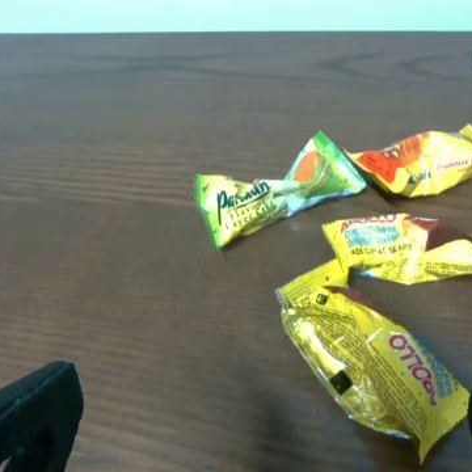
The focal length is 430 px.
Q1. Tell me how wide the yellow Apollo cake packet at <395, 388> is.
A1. I'd say 0.050 m.

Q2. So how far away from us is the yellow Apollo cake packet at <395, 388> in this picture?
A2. That's 0.198 m.

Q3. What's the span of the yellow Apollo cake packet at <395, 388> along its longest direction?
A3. Roughly 0.104 m at its longest.

